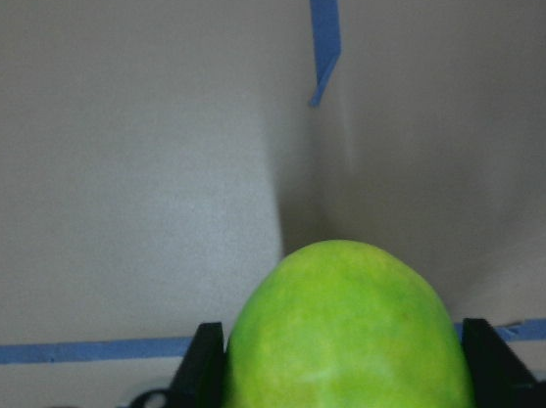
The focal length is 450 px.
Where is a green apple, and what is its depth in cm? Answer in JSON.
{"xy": [342, 329], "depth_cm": 13.3}
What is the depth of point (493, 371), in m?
0.12
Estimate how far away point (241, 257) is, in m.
0.19
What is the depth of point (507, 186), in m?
0.18
